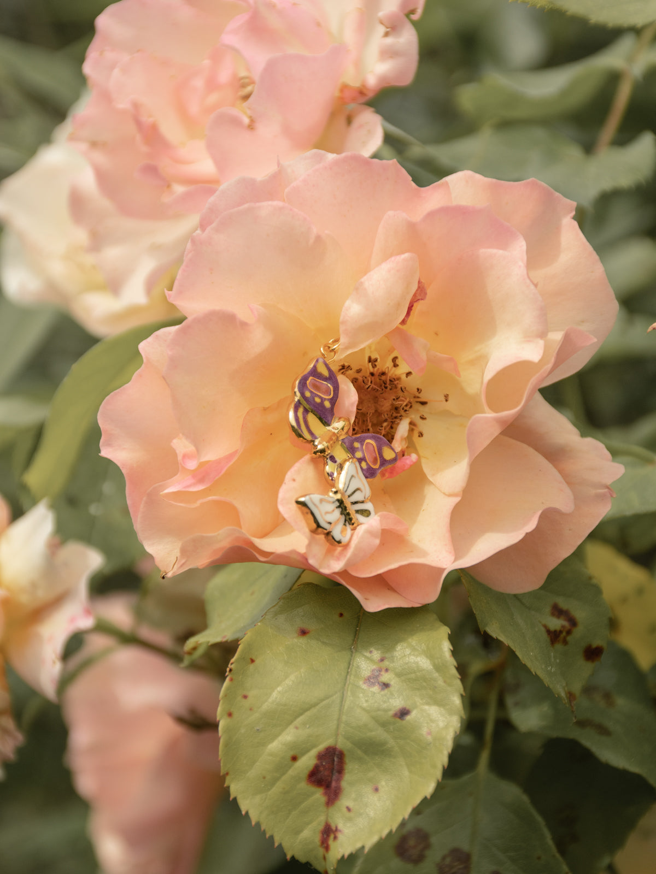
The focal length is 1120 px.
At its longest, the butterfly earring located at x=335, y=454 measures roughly 3 cm.
